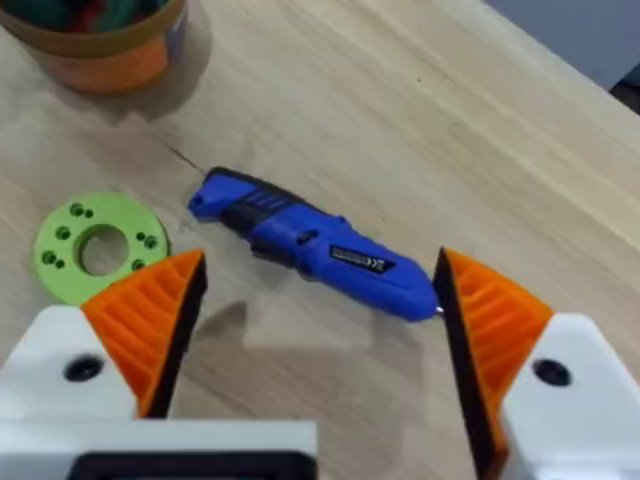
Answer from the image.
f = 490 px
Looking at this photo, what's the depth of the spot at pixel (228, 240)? About 387 mm from the camera.
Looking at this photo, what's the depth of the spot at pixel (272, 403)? About 368 mm from the camera.
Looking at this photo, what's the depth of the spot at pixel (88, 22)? About 300 mm from the camera.
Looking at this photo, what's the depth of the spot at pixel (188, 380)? About 358 mm from the camera.
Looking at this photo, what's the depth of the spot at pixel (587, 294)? About 449 mm from the camera.
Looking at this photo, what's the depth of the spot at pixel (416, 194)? About 433 mm from the camera.
